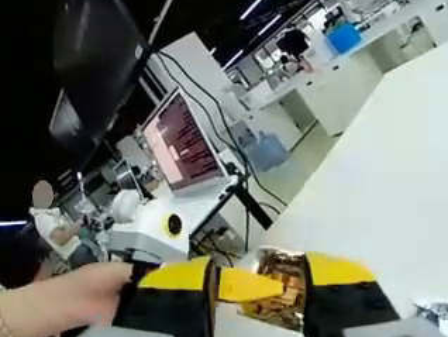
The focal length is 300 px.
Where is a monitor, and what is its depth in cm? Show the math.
Location: (185, 155)
Edge pixels: (158, 108), (200, 182)
Span in the image = √((200 - 158)² + (182 - 108)²) = 85 px
Physical span ≈ 21.5 cm
Depth = focal length · physical span / span in the image = 300 · 21.5 / 85 = 75.9 cm
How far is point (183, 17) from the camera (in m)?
4.25
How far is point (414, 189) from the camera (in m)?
0.40
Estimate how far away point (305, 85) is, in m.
3.02
